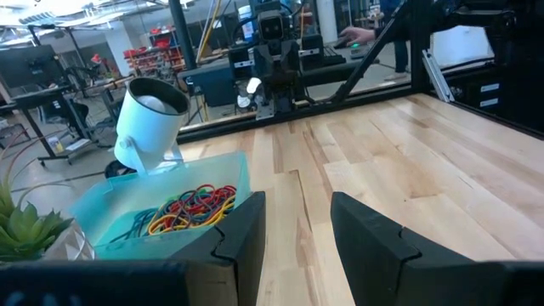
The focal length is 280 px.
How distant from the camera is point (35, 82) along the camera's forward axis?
2918mm

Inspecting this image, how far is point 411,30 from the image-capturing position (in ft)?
2.096

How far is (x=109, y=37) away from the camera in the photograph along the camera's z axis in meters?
3.114

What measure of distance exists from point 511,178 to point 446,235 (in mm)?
112

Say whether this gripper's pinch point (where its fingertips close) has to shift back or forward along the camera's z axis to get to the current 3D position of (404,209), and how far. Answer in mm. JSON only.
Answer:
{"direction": "forward", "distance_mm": 166}

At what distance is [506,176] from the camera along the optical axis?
11.21 inches

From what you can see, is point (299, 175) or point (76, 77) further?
point (76, 77)

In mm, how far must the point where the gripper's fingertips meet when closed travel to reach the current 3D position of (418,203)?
219

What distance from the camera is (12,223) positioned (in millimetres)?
186

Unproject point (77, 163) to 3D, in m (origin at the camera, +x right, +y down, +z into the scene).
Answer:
(-1.805, 0.074, 2.502)

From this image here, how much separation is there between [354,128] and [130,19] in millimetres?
3460

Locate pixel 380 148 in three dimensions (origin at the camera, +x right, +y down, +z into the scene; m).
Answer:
(0.145, -0.010, 0.376)

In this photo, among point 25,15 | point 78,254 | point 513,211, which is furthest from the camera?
point 25,15

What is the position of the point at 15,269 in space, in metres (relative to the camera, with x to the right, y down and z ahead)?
(-0.032, 0.014, 0.034)

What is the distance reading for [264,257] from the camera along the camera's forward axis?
0.848ft

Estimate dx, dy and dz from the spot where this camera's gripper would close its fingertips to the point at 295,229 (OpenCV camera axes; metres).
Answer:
(0.011, 0.056, 0.171)

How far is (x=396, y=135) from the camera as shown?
1.301 ft

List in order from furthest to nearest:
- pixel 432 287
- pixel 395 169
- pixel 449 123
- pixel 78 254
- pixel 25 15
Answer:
pixel 25 15
pixel 449 123
pixel 395 169
pixel 78 254
pixel 432 287

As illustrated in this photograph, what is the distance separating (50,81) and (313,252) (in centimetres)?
384.5

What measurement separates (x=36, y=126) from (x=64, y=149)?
39.8cm

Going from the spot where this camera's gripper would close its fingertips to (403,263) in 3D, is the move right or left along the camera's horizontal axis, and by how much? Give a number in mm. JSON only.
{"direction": "right", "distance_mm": 17}

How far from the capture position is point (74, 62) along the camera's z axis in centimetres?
320.1

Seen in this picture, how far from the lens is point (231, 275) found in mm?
54

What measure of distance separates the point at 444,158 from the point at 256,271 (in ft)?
1.060

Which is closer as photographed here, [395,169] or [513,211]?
[513,211]

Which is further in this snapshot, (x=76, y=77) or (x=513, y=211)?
(x=76, y=77)

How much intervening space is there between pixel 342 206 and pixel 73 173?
9.359ft
